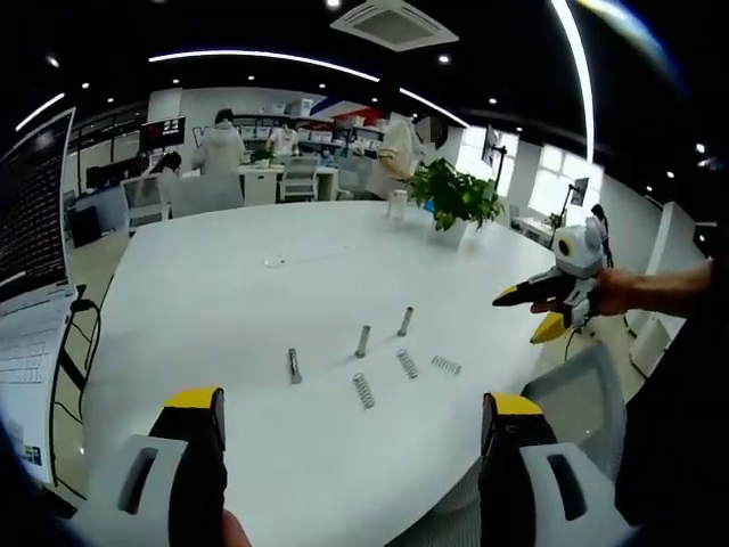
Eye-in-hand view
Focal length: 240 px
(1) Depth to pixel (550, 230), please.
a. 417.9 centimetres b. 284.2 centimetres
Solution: b
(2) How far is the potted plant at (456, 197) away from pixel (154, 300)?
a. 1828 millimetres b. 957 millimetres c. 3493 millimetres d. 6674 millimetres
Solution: b
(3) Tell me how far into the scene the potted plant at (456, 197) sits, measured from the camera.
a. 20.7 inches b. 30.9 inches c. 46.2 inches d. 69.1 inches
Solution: b
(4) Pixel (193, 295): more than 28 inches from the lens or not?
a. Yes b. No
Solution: b
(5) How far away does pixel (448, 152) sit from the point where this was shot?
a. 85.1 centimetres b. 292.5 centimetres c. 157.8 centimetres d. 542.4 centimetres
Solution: d
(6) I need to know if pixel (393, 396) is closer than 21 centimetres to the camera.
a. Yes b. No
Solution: b
